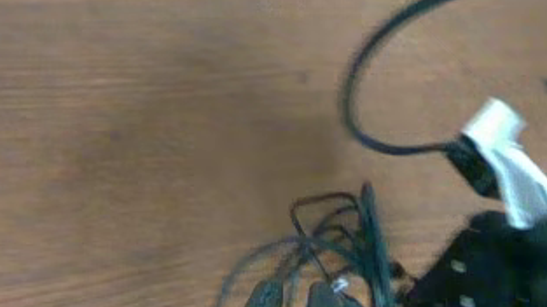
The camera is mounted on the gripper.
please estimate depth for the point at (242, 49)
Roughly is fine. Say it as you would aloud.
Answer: fifty centimetres
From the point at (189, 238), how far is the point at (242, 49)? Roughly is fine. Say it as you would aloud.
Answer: seventeen centimetres
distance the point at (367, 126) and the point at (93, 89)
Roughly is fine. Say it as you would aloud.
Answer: twenty-three centimetres
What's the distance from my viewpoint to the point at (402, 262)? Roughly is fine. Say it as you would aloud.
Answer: forty-five centimetres
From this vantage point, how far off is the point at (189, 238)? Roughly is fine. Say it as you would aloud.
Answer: forty-three centimetres
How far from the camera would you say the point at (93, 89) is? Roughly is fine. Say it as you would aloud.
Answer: forty-seven centimetres
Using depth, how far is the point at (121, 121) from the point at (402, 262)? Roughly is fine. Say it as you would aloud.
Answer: twenty-five centimetres
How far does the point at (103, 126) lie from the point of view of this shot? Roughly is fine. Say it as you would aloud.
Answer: forty-six centimetres
